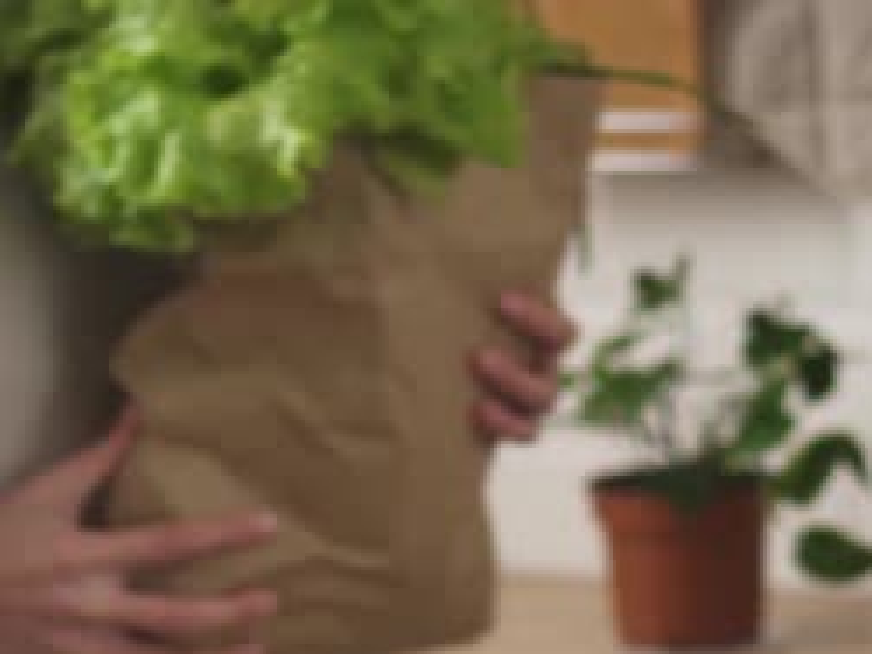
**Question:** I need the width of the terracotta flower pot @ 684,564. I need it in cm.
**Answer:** 14.9 cm

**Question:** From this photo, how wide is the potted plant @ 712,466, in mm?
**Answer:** 196 mm

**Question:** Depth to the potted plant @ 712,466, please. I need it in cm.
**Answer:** 342.8 cm

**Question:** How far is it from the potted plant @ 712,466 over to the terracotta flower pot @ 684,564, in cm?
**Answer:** 7.3 cm

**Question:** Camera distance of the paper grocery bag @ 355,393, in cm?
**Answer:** 278.7 cm

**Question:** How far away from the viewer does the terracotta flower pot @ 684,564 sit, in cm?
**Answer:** 342.0 cm

